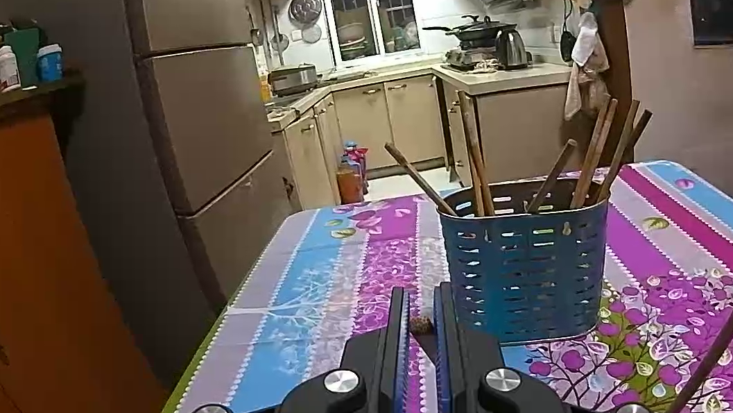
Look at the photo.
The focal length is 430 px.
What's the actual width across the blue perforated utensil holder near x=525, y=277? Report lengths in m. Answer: Roughly 0.143 m
